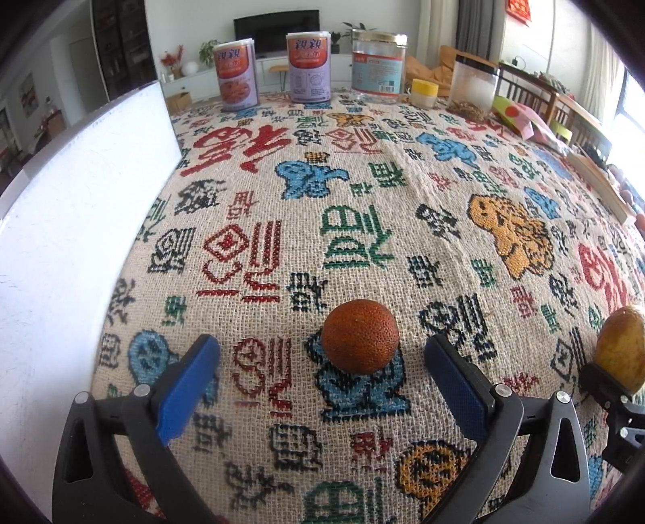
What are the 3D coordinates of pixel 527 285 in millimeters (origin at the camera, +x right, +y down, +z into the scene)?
(143, 12, 127)

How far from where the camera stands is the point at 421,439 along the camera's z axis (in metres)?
0.08

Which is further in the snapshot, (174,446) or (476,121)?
(476,121)

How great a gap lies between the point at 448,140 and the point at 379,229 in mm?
202

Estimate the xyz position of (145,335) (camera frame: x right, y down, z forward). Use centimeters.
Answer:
(-9.9, 3.9, 11.3)

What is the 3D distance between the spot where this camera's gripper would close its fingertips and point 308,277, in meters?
0.03

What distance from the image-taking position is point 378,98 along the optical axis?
1.045 feet

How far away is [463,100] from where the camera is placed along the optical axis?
0.31 meters

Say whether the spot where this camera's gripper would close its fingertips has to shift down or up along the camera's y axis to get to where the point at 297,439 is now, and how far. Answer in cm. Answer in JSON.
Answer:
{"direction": "down", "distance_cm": 3.8}

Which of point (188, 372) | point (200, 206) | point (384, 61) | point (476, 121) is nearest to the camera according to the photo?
point (188, 372)

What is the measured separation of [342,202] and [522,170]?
0.26 meters

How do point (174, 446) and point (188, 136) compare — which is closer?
point (174, 446)

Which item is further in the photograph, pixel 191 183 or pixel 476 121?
pixel 476 121

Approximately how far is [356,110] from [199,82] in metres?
2.69

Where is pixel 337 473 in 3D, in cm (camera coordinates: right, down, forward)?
(0.7, 8.5, 7.7)

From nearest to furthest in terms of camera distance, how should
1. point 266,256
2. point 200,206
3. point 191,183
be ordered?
1. point 266,256
2. point 200,206
3. point 191,183

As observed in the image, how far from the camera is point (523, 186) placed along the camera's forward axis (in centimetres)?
19.9

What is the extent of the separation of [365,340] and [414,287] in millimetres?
57

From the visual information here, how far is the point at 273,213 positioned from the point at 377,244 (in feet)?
0.24

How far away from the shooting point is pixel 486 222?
16.2 cm

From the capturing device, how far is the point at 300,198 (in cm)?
17.7

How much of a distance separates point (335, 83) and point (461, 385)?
9.091ft

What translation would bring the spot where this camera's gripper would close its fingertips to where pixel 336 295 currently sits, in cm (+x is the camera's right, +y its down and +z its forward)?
(0.9, -2.0, -0.1)

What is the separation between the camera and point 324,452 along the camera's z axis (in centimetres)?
8.3

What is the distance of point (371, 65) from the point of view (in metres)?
0.28

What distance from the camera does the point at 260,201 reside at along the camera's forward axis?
0.18 metres

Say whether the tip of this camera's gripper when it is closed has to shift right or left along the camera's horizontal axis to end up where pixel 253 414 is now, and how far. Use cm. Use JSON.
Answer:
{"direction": "left", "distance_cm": 2.9}
